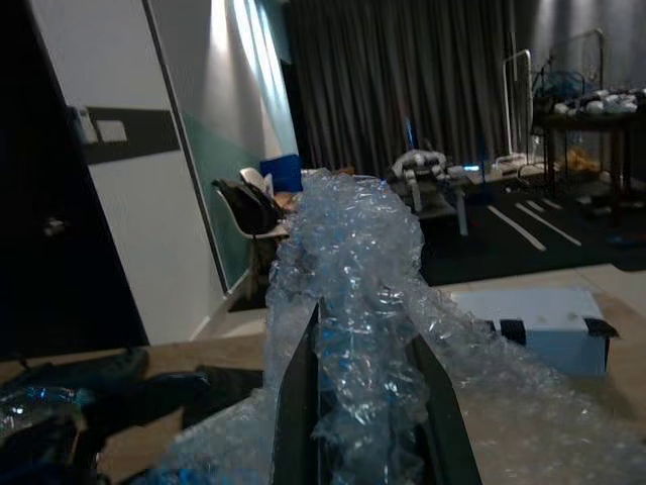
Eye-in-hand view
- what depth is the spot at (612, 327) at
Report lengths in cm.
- 39.1cm from the camera.
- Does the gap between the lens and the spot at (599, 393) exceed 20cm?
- Yes
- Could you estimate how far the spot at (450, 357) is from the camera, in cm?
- Approximately 12.2cm.
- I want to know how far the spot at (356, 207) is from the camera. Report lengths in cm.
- Its depth is about 12.3cm.
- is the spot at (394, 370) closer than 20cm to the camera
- Yes
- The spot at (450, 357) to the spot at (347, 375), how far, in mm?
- About 52mm.
